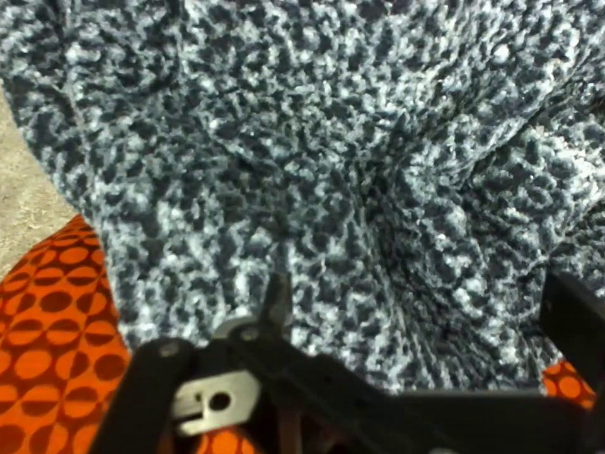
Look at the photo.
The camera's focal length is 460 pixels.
Input: Find the blanket. Give the pixel, then the depth in centimeters.
Output: (311,125), 25.1 cm
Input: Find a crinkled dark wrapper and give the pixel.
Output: I can't tell, because I don't see any crinkled dark wrapper.
